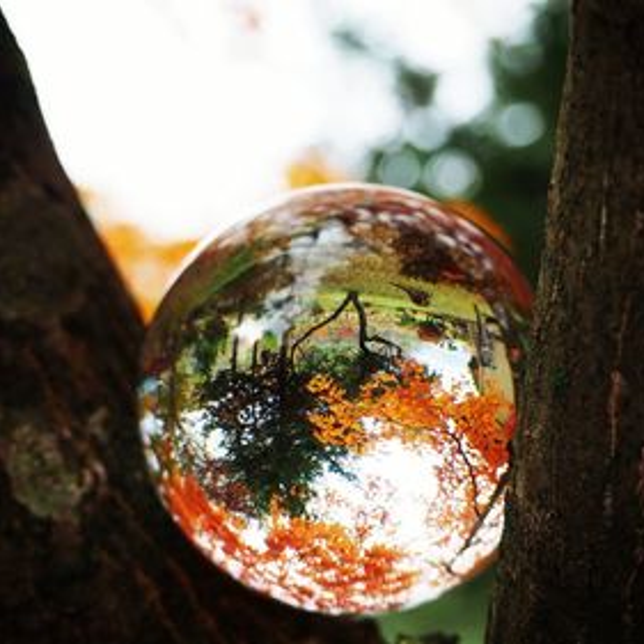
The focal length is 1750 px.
In reality, the crystal ball is 79 mm wide.
The crystal ball appears at a camera distance of 322 mm.
